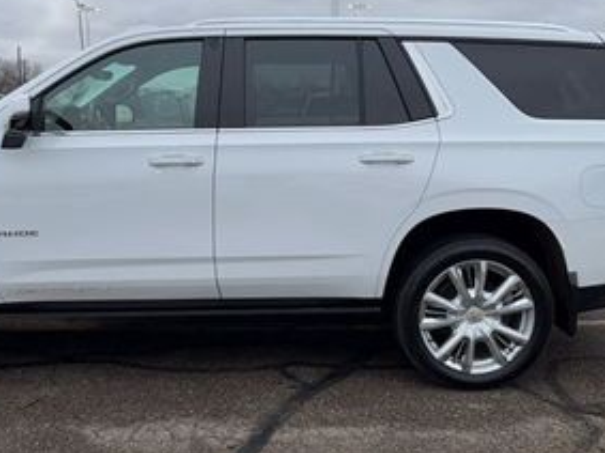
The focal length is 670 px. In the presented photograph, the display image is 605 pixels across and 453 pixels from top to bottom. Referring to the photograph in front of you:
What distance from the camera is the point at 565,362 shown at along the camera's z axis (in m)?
4.40

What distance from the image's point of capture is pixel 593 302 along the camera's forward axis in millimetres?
3968

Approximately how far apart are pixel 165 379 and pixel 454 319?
1.66 meters

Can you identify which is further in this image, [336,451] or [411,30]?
[411,30]

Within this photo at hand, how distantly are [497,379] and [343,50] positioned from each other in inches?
78.6

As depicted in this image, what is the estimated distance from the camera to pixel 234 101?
3.62m

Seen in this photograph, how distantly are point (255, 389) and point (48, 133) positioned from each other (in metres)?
1.81

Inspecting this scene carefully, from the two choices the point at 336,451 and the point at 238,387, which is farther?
the point at 238,387

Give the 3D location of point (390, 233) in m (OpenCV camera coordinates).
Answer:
(0.45, 0.04, 3.73)

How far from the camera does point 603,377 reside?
4.19 metres

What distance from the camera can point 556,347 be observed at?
467 centimetres

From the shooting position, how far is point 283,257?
3667 mm

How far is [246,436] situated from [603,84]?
9.17 ft

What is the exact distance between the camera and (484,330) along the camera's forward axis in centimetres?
385

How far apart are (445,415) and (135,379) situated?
1.71 meters

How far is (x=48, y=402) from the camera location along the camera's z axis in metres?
3.48

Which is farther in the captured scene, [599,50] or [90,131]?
[599,50]

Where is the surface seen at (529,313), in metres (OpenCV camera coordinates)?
(1.21, 0.47, 3.88)

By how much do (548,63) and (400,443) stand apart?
228 cm

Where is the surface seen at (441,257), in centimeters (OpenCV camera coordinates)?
(73, 16, 376)

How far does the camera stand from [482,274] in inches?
150
